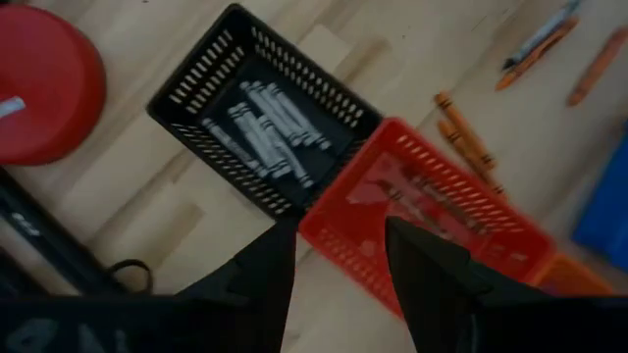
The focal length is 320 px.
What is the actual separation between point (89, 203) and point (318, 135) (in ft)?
0.732

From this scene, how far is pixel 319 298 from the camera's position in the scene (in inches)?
11.15

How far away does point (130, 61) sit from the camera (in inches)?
11.90

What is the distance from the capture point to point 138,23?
30.4 cm

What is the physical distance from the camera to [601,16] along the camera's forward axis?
0.947 feet

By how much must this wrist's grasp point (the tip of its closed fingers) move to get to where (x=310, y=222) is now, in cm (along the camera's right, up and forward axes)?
(-1.4, -1.2, 12.3)

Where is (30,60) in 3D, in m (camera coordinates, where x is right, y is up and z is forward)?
(-0.252, 0.105, 0.278)

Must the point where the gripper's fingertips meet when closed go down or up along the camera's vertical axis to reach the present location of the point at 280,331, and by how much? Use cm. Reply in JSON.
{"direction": "down", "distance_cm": 2.0}

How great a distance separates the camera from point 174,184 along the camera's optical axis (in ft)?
0.964

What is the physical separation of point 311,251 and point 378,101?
150 millimetres

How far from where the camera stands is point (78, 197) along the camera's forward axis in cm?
29.6

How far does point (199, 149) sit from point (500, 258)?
0.848 feet

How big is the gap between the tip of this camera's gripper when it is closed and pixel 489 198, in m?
0.167

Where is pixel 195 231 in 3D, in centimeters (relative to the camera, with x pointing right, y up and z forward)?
(-11.1, -4.8, 29.1)

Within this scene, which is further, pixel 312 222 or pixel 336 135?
pixel 336 135

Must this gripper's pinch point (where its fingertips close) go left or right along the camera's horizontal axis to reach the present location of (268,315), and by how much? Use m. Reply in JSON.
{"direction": "left", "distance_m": 0.020}

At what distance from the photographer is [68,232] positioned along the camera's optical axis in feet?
0.962

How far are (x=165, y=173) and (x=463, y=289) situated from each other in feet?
0.950

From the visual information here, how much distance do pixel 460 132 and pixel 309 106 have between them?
0.452ft

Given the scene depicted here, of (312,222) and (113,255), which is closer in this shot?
(312,222)

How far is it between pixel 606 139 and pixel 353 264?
0.256m

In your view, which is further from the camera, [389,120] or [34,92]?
[34,92]

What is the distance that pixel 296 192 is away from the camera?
283 mm

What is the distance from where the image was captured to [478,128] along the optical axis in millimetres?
288

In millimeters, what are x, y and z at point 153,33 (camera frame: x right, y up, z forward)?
(-157, 140, 303)
